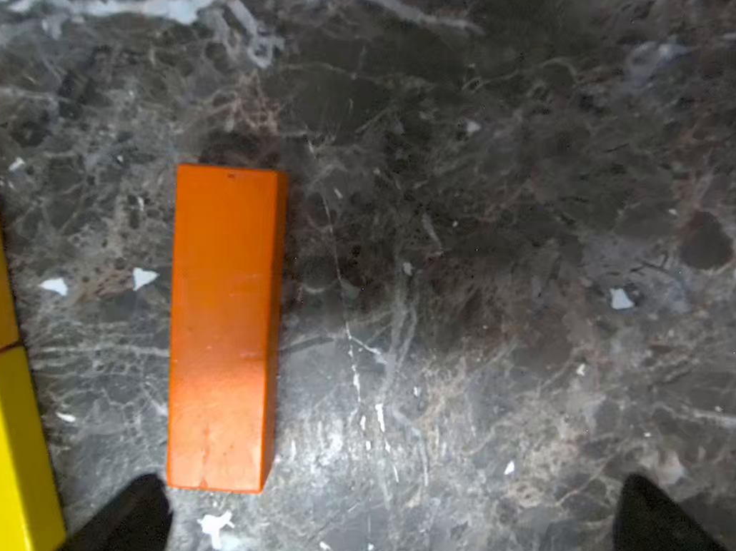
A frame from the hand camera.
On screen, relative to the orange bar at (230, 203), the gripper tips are lower.
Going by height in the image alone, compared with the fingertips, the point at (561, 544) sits lower.
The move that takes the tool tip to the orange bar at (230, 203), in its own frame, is 45 mm left, 30 mm up and 59 mm forward.
